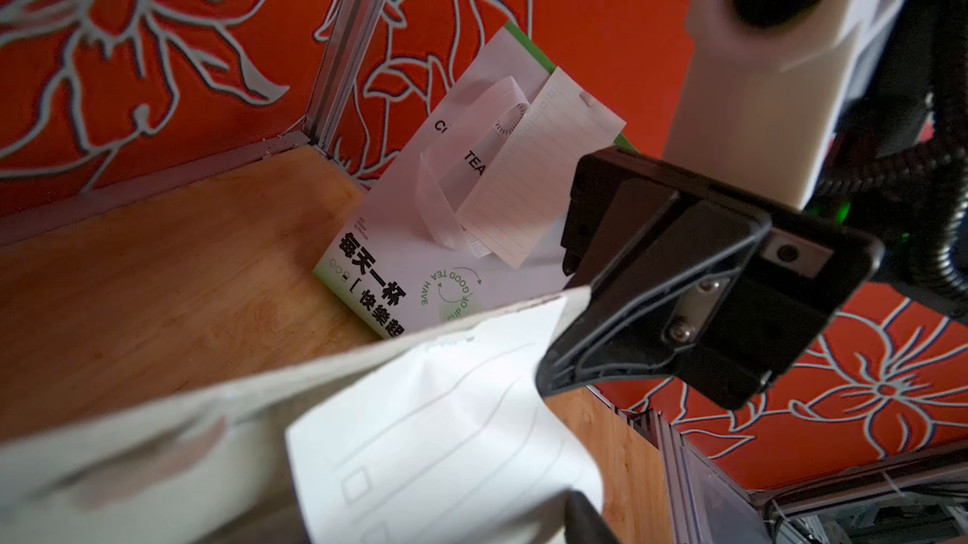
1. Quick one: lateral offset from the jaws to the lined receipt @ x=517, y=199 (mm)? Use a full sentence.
To be in line with the lined receipt @ x=517, y=199, the fingertips should slide 44 millimeters to the right.
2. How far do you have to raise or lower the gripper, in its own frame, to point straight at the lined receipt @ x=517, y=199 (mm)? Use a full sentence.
The up/down offset of the lined receipt @ x=517, y=199 from the tool axis, in the end effector's frame, is 29 millimeters up.
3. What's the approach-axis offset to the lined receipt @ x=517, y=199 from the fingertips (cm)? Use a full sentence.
The forward distance from the fingertips along the gripper's pointing direction to the lined receipt @ x=517, y=199 is 24.1 centimeters.
